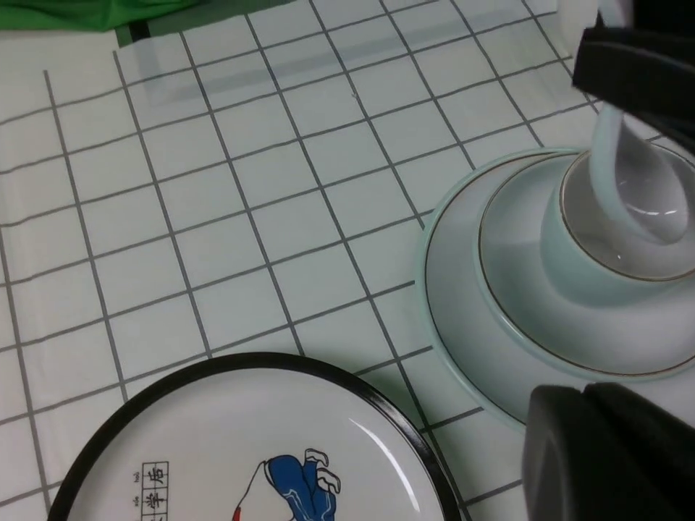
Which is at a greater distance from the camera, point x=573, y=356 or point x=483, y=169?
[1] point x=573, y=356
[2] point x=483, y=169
2
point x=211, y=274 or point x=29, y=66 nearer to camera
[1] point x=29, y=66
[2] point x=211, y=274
2
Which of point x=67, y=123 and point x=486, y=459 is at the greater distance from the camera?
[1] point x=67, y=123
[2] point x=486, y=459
1
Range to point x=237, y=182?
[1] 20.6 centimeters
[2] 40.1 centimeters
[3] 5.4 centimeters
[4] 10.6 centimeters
2
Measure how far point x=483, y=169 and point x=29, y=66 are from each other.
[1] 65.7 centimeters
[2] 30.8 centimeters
2
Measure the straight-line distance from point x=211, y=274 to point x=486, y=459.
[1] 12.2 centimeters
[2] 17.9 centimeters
2
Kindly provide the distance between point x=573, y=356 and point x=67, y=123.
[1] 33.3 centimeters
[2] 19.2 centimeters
1
